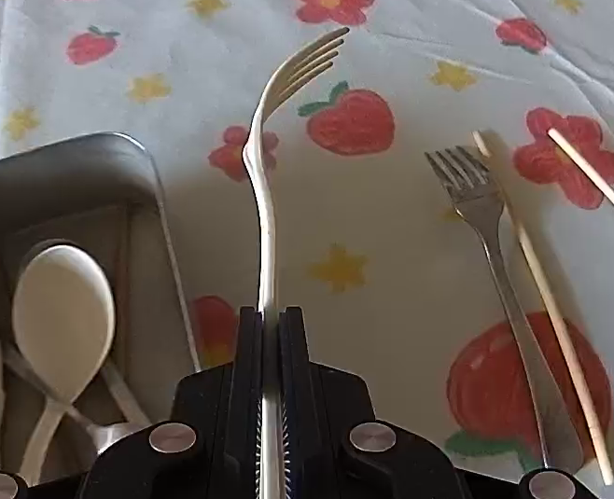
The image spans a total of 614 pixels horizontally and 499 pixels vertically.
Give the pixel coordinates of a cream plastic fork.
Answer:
(268, 218)

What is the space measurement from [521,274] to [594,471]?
0.329 ft

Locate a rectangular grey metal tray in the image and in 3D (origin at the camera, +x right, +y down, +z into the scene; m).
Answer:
[47,164], at (-0.116, -0.036, 0.237)

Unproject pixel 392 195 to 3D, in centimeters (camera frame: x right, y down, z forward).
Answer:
(4.3, -2.6, 28.3)

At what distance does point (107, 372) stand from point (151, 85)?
0.176m

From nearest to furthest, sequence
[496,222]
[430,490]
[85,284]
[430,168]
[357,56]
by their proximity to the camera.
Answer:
[430,490]
[85,284]
[496,222]
[430,168]
[357,56]

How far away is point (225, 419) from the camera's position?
0.289ft

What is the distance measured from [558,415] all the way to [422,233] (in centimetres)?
10.8

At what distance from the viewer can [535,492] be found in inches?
2.73

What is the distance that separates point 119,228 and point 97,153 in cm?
4.6

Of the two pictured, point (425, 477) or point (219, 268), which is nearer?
point (425, 477)

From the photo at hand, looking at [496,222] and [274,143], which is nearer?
[496,222]

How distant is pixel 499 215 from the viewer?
26.0cm

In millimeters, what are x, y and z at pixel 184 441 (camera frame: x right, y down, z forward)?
(-18, 29, 80)

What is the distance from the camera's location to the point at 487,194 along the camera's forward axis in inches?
10.33

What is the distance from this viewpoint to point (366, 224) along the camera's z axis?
10.83 inches

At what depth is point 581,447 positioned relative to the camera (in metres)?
0.220

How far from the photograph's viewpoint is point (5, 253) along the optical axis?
0.263 meters

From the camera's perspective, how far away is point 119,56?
333mm
